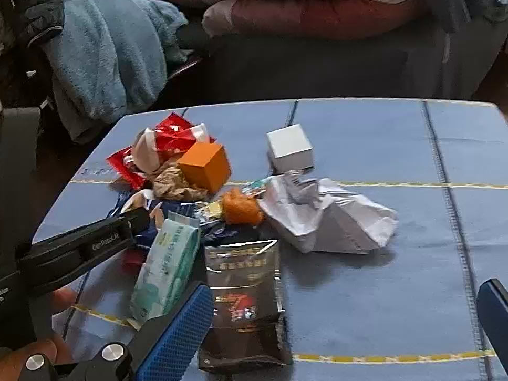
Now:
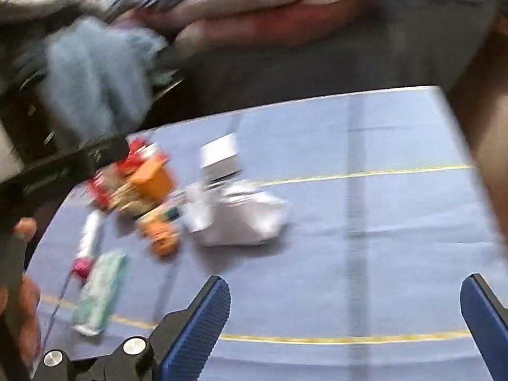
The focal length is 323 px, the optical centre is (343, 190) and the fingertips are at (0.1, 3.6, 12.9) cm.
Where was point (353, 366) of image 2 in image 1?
[482, 379]
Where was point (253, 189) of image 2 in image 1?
[344, 190]
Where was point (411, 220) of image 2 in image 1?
out of view
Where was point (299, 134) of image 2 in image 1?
[373, 135]
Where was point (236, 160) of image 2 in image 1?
[311, 154]
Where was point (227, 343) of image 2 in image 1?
[343, 367]
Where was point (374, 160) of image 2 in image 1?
[461, 172]
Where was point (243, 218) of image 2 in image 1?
[353, 223]
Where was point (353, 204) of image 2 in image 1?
[453, 215]
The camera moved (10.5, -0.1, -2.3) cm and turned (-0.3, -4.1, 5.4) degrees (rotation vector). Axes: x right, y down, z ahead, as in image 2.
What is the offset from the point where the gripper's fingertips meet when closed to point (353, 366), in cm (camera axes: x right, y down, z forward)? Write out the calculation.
In image 1: (482, 379)
Lens distortion: too large to triangulate
Depth ≈ 18.0 cm
Right of the camera ≈ 0.6 cm
Down from the camera ≈ 11.0 cm
From the fingertips = (right, down, depth) − fingertips = (0.6, 11.0, 18.0) − (0.1, 3.6, 12.9) = (0.5, 7.4, 5.1) cm
Between the fingers? no
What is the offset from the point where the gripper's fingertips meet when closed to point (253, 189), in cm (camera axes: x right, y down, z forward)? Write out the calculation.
In image 1: (344, 190)
Lens distortion: small
Without the rotation = (344, 190) rotated by (0.3, 4.1, -5.4) degrees = (367, 187)
Shift in x = 367 − 253 = 114 px
Pixels from centre = 367 − 343 = 24 px
Depth = (focal length × move right − pixels from centre × move ahead) / shift = (323 × 10.5 − 24 × (-2.3)) / 114 = (3391.5 − (-55.2)) / 114 = 3446.7 / 114 = 30.2 cm
Right of the camera ≈ -8.7 cm
Down from the camera ≈ -0.1 cm
From the fingertips = (right, down, depth) − fingertips = (-8.7, -0.1, 30.2) − (0.1, 3.6, 12.9) = (-8.8, -3.7, 17.3) cm
Between the fingers? no
